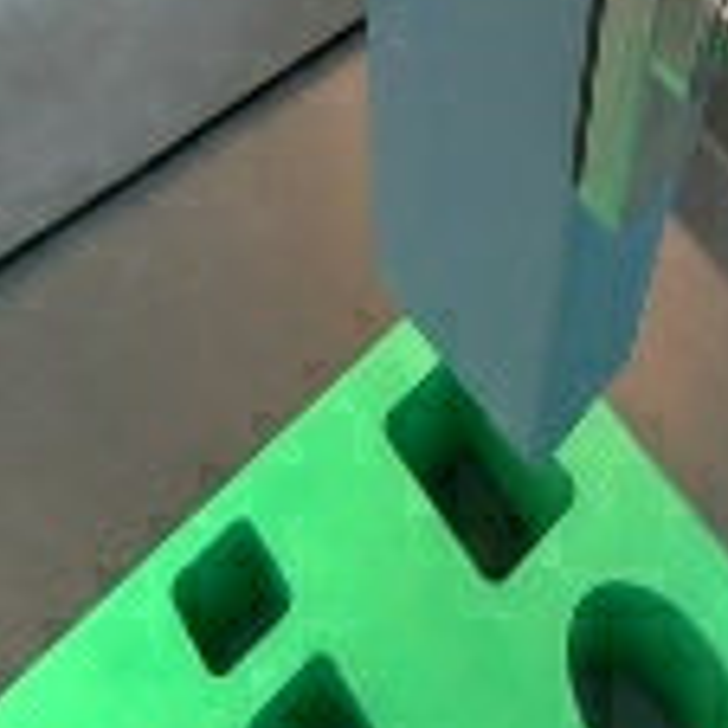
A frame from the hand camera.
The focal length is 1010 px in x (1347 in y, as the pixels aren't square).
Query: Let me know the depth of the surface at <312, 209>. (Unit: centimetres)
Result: Approximately 40.1cm.
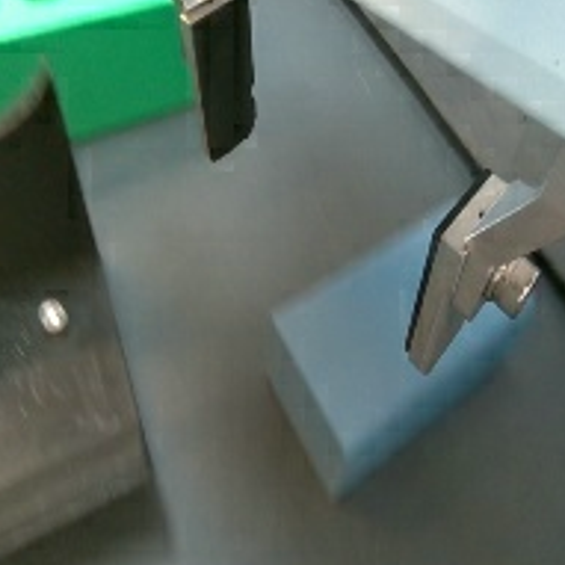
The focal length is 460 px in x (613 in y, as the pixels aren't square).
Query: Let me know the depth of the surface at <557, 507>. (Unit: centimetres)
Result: Approximately 17.5cm.
